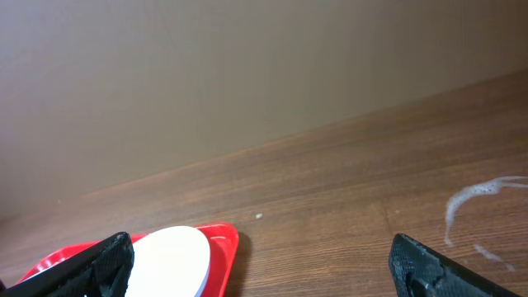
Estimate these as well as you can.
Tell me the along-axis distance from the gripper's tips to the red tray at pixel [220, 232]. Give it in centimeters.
Along the gripper's pointing direction, the red tray at pixel [220, 232] lies ahead of the fingertips by 23.1 centimeters.
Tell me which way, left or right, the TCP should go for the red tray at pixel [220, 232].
In the photo, the red tray at pixel [220, 232] is found to the left of the gripper.
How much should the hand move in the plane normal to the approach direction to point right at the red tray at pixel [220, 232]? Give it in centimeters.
In the gripper's own frame, pointing the fingers straight at the red tray at pixel [220, 232] calls for a shift of 6.1 centimeters left and 20.2 centimeters down.
